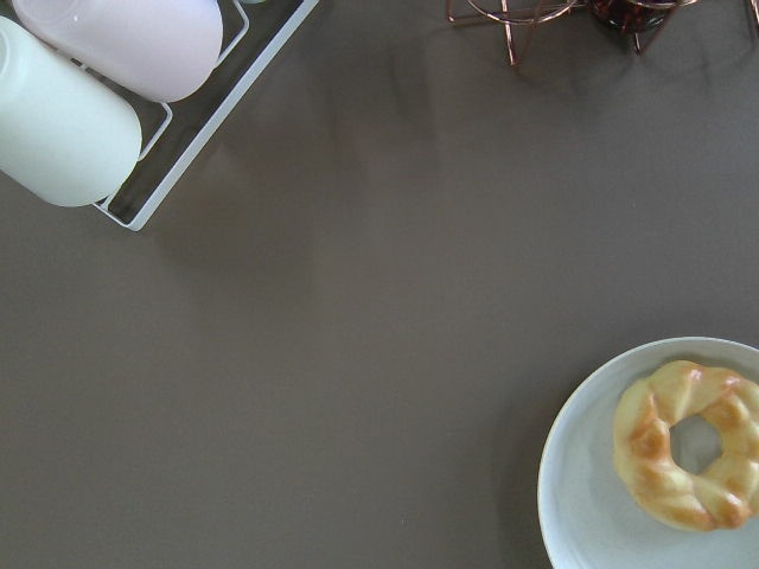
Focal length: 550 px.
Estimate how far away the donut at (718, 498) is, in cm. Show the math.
Real span: about 10.3 cm
Edge pixels: (686, 360), (686, 530)
Span in pixels = 530 - 360 = 170 px
Distance = focal length * real span / span in pixels = 550 * 10.3 / 170 = 33.3 cm
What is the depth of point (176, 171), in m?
0.40
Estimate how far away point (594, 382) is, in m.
0.35
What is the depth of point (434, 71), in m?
0.40
